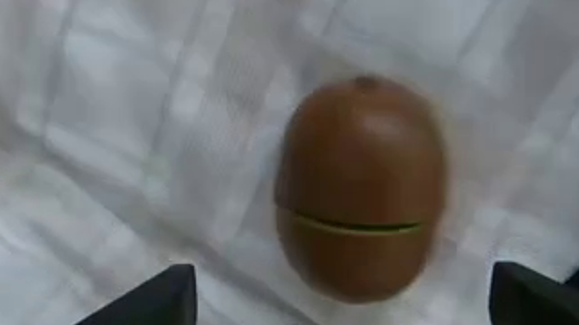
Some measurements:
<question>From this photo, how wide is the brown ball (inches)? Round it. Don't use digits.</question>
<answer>Two inches.</answer>
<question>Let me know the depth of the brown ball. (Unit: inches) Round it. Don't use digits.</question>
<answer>Six inches.</answer>
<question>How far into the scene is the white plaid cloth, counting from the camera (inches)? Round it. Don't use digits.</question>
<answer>Seven inches.</answer>
